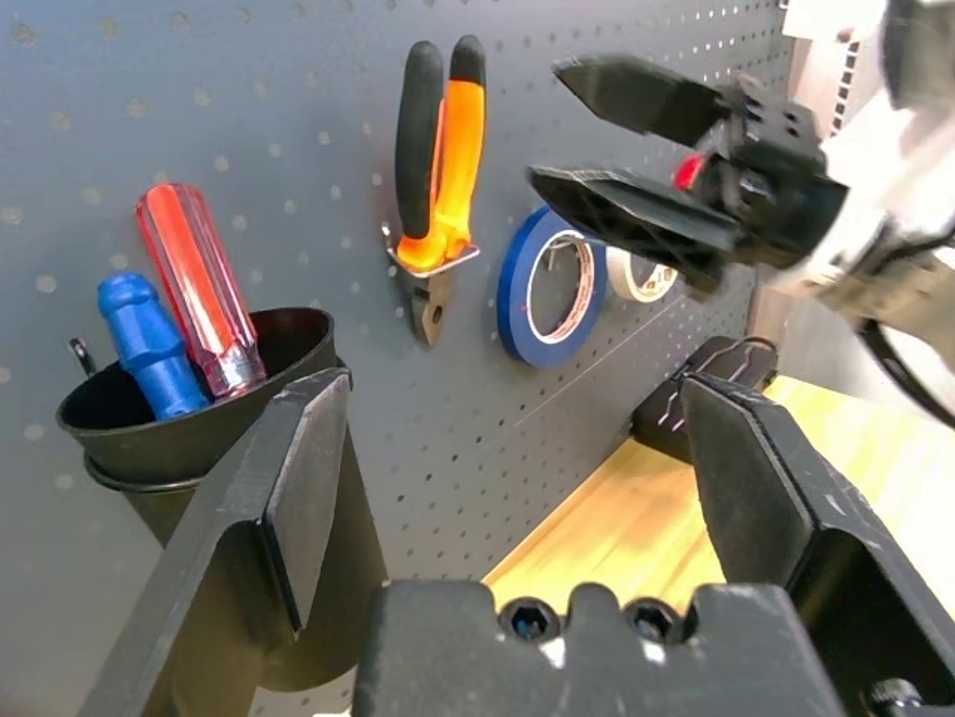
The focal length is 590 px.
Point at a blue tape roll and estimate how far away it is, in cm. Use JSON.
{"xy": [551, 289], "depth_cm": 42.7}
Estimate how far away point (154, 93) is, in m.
0.21
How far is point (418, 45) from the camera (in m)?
0.23
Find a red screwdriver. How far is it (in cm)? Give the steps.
Position in the image: (193, 292)
Edges: (171, 300), (233, 276)
Apparent span = sqrt((233 - 171)**2 + (300 - 276)**2) = 66 px
Physical span ~ 2.2 cm
Distance from the camera = focal length * physical span / apparent span = 590 * 2.2 / 66 = 19.7 cm
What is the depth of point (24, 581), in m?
0.23
